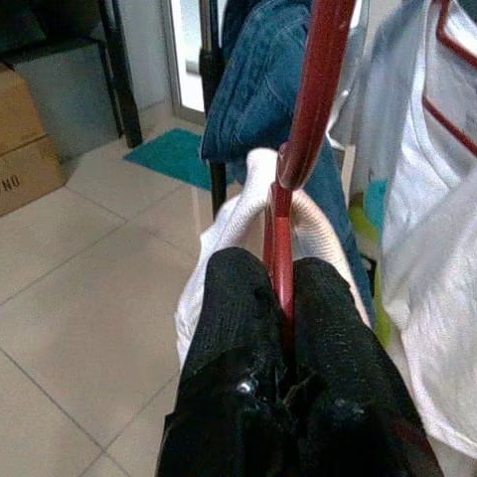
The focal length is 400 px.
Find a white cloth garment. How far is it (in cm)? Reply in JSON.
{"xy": [472, 233], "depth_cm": 30.8}
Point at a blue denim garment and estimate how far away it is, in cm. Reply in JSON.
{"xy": [250, 111], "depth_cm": 35.5}
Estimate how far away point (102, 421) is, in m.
0.884
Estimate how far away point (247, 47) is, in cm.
33.7
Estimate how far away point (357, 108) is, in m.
0.497
